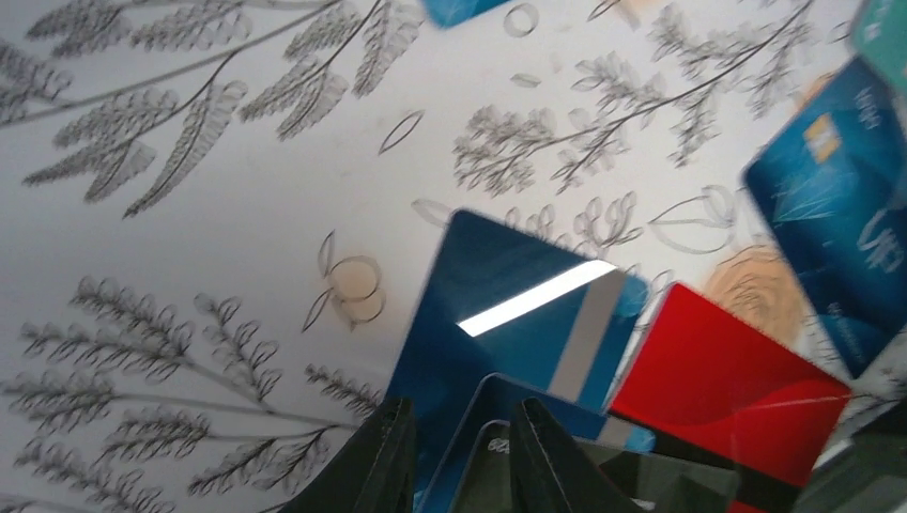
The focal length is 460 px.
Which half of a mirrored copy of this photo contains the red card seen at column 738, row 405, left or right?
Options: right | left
left
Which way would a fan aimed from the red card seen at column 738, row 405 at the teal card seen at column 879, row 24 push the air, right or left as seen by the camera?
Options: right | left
right
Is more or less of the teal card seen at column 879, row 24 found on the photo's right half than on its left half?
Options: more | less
more
